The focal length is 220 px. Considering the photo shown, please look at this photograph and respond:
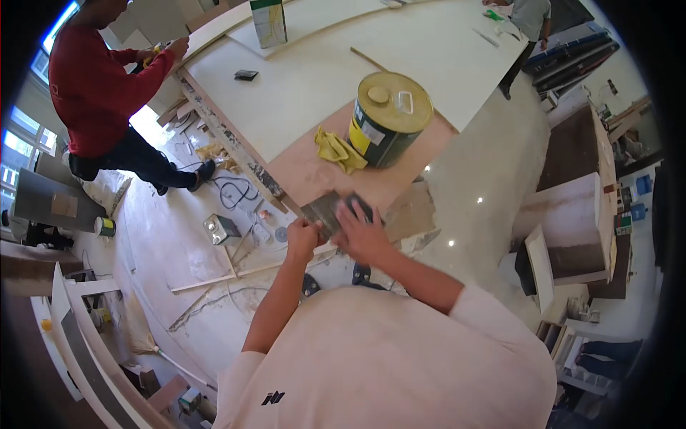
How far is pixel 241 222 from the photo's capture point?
1.30 metres

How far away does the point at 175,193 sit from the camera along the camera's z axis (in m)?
1.30

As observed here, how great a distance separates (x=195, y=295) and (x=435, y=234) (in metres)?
1.71

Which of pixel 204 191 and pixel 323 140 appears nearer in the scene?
pixel 323 140

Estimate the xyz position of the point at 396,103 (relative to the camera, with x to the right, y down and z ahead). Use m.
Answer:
(0.125, -0.230, 0.394)

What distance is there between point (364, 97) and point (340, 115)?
205 millimetres

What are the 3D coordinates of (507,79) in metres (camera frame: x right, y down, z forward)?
(2.119, -1.680, 1.671)

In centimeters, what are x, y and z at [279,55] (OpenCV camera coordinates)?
(-19.9, -57.1, 61.2)

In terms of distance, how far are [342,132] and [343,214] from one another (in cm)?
23.1

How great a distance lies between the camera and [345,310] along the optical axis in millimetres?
346

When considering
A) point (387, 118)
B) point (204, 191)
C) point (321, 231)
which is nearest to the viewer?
point (387, 118)

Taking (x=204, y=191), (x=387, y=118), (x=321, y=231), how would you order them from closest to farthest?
(x=387, y=118) < (x=321, y=231) < (x=204, y=191)

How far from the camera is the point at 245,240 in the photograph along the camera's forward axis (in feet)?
4.29

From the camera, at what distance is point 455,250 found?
1.50m

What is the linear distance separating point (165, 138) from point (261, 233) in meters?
1.25

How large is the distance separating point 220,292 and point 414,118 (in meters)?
1.45

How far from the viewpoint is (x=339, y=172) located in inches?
22.15

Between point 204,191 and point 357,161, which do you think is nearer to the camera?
point 357,161

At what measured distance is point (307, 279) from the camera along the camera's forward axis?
1.28 meters

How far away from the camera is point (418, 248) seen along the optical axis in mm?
1384

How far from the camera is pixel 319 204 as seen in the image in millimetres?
553

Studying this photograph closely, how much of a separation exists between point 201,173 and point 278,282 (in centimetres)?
125.5

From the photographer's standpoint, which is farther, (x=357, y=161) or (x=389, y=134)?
(x=357, y=161)
